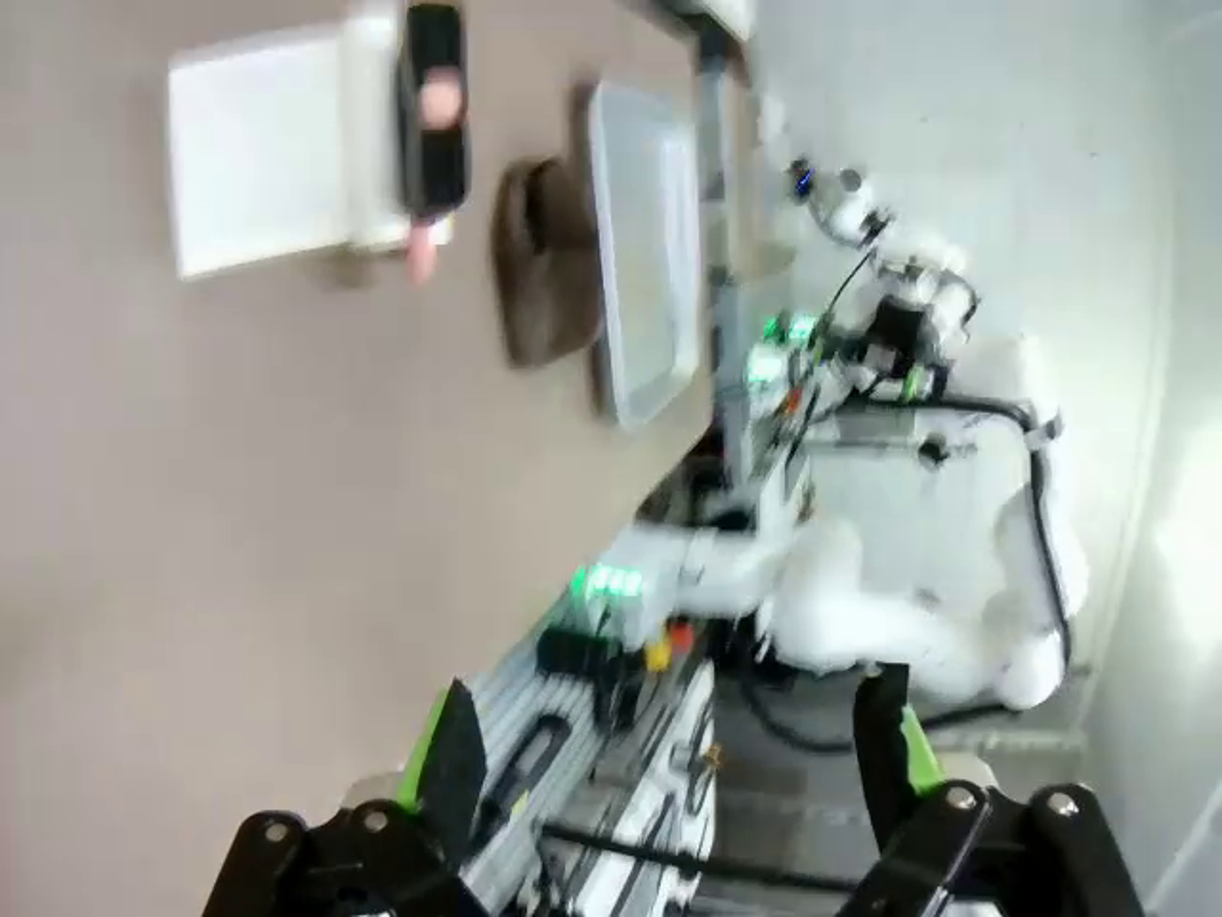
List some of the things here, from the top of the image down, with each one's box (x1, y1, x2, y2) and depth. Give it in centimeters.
- white plastic tray: [588, 82, 701, 428], 76.4 cm
- brown hat: [493, 159, 603, 367], 54.5 cm

